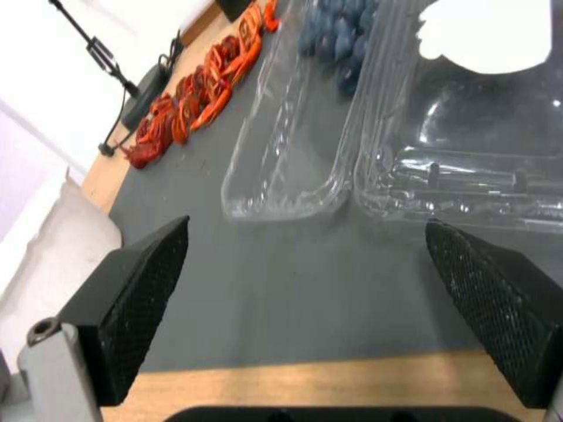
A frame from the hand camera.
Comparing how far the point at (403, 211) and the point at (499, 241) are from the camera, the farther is the point at (403, 211).
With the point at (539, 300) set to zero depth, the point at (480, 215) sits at 5.3 centimetres.
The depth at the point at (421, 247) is 13.7 centimetres.
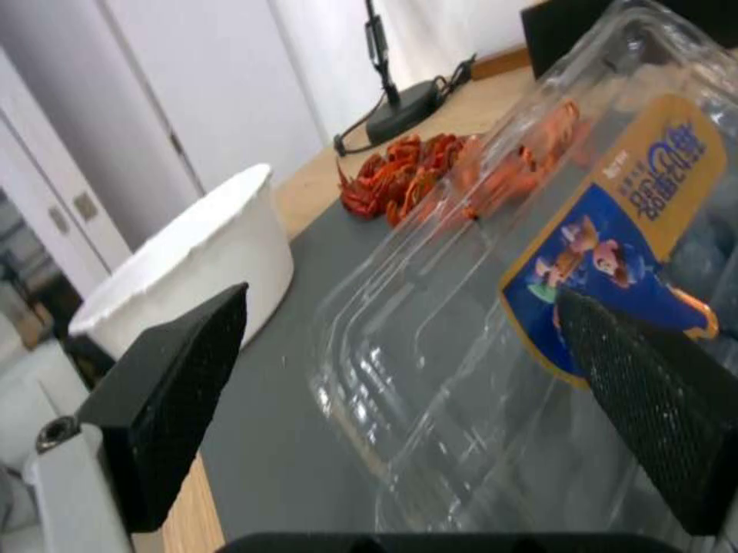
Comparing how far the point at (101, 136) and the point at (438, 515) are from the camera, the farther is the point at (101, 136).
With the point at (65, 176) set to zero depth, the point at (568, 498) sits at -70.3 centimetres.
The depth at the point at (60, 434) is 6.8 centimetres.
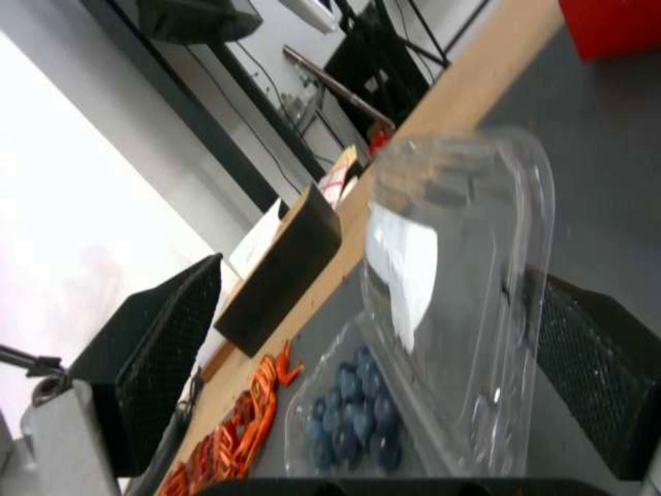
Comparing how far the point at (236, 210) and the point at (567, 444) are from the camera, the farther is the point at (236, 210).
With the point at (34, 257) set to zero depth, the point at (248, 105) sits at 43.0 centimetres.
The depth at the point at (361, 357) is 27.8 centimetres.
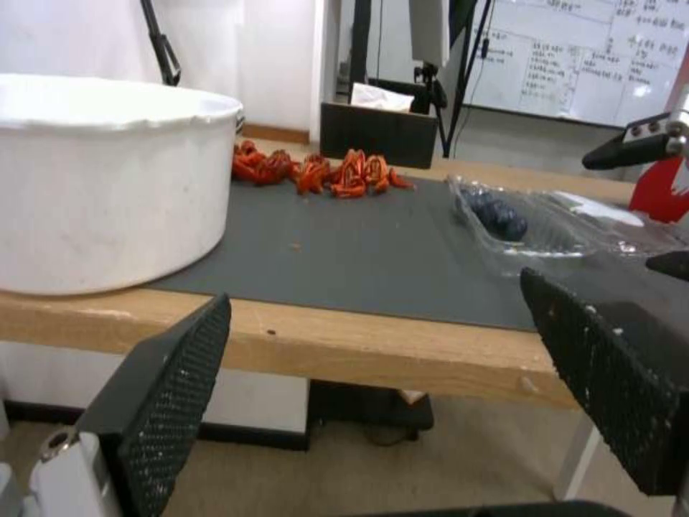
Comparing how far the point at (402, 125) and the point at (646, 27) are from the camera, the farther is the point at (646, 27).
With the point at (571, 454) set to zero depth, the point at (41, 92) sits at -72.9 centimetres.
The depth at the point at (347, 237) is 35.7 centimetres.
